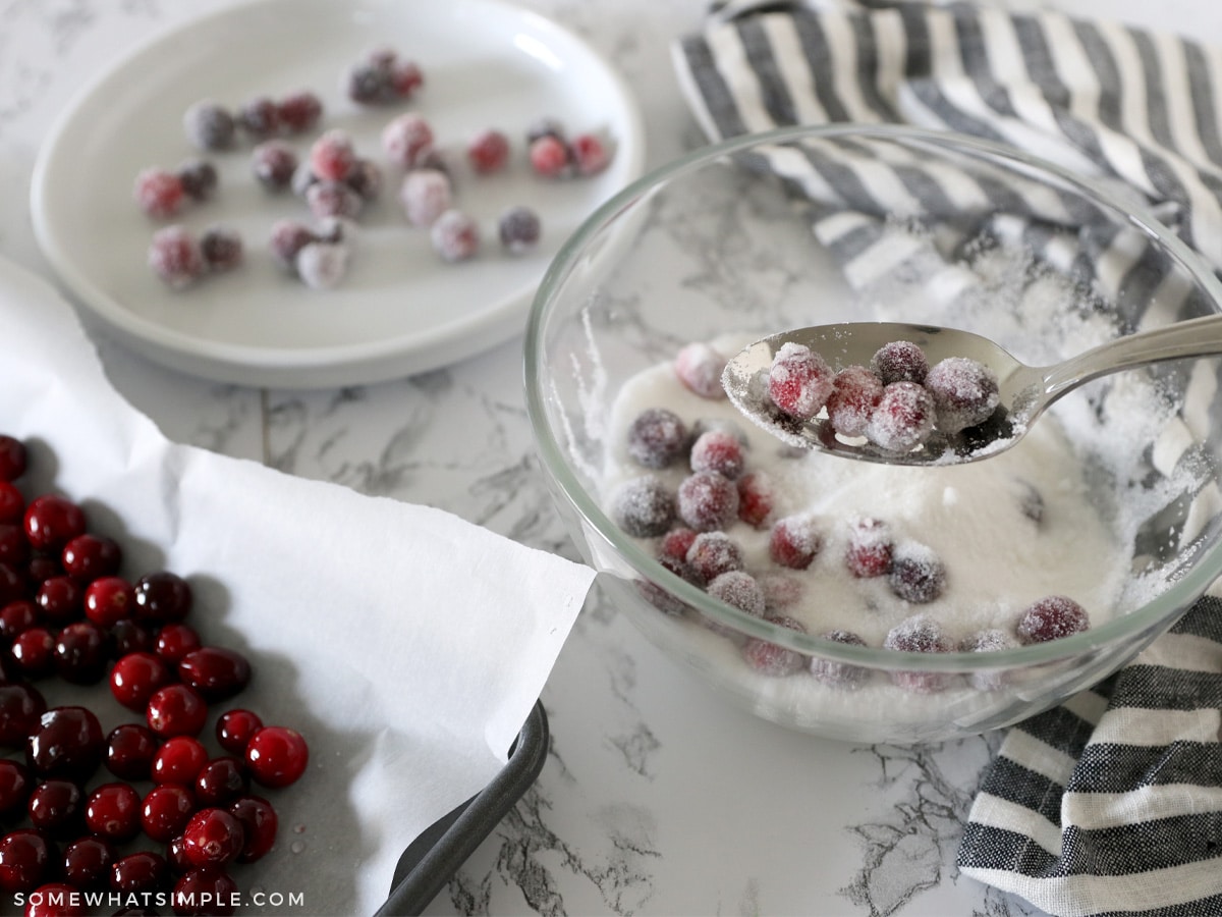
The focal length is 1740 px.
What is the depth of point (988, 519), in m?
0.380
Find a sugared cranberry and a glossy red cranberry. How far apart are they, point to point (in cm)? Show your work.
Sugared cranberry: pixel (799, 380), depth ≈ 35.5 cm
Glossy red cranberry: pixel (66, 744), depth ≈ 35.7 cm
Difference in the image plane ≈ 16.8 cm
Depth difference = 35.7 − 35.5 = 0.2 cm
Total distance = √(difference in the image plane² + depth difference²) = √(16.8² + 0.2²) = 16.8 cm
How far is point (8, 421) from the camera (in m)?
0.408
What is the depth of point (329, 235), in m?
0.459
